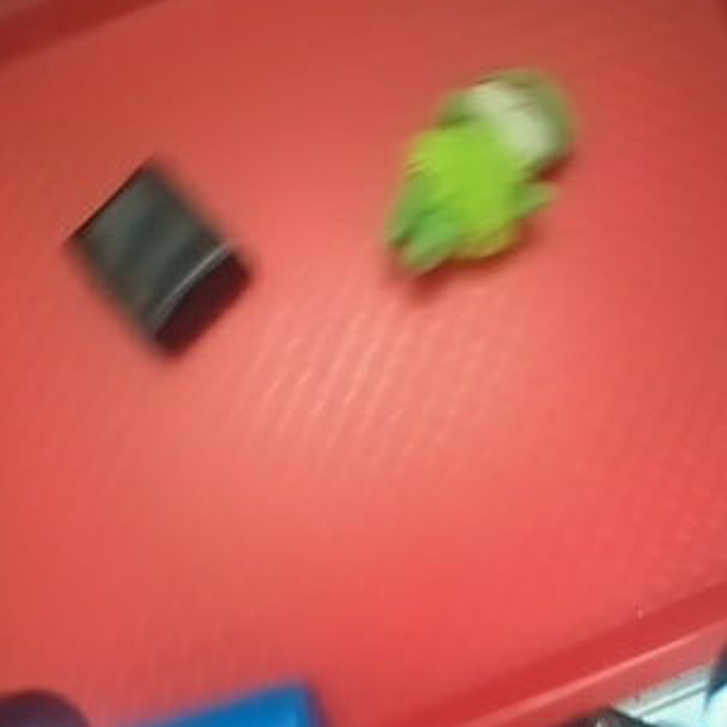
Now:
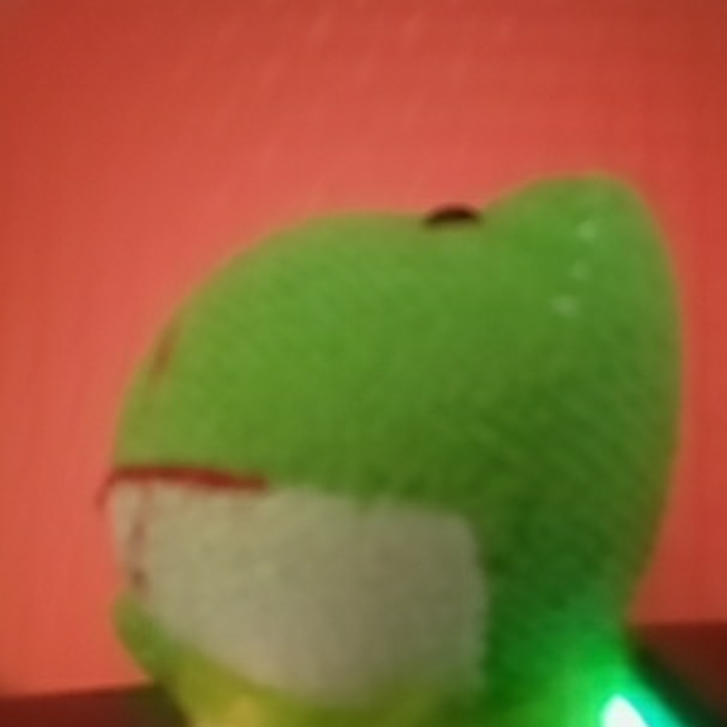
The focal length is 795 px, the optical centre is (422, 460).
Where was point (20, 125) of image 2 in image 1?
[340, 11]
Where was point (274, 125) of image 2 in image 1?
[460, 56]
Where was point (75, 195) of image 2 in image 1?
[354, 53]
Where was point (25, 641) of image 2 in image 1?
[249, 246]
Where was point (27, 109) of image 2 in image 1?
[346, 5]
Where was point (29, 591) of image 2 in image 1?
[260, 223]
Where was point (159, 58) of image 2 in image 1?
[417, 6]
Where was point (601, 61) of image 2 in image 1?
[626, 82]
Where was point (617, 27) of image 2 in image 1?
[640, 70]
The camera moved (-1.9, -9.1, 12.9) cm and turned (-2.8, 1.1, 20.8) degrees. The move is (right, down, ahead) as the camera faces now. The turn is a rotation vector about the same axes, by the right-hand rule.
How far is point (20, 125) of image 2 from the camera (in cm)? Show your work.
Match in image 1: (340, 11)
Lens distortion: too large to triangulate
Estimated depth ≈ 13.8 cm
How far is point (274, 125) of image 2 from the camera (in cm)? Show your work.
Match in image 1: (460, 56)
Lens distortion: too large to triangulate
Estimated depth ≈ 13.8 cm
